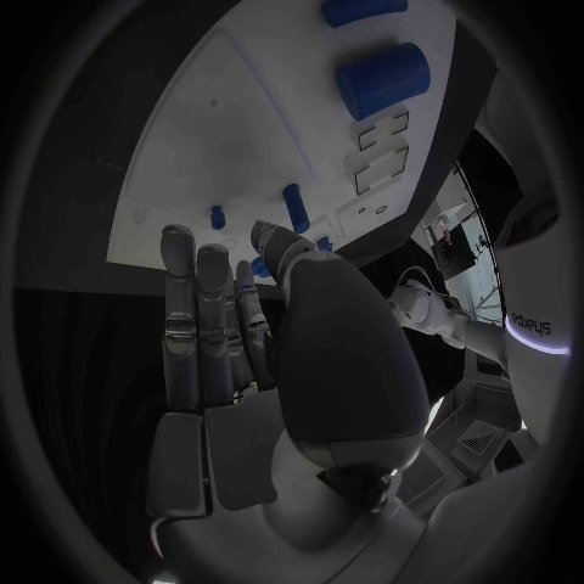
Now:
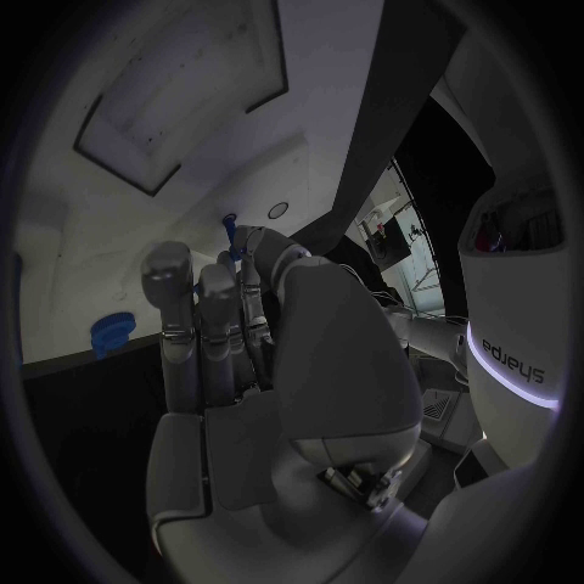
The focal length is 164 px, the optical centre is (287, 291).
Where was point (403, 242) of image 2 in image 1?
[468, 252]
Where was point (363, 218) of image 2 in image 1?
[429, 222]
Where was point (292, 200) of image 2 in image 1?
[388, 204]
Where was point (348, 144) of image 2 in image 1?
[418, 177]
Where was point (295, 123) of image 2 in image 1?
[398, 174]
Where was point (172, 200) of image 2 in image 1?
[347, 196]
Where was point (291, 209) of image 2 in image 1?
[386, 209]
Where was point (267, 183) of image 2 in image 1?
[381, 195]
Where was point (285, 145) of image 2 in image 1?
[393, 181]
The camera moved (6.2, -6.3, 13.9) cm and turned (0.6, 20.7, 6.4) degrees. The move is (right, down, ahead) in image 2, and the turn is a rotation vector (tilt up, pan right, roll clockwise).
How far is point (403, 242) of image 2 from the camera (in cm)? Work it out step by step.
In image 1: (468, 252)
Lens distortion: too large to triangulate
Depth ≈ 132.6 cm
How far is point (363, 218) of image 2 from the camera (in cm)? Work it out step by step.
In image 1: (429, 222)
Lens distortion: too large to triangulate
Depth ≈ 137.0 cm
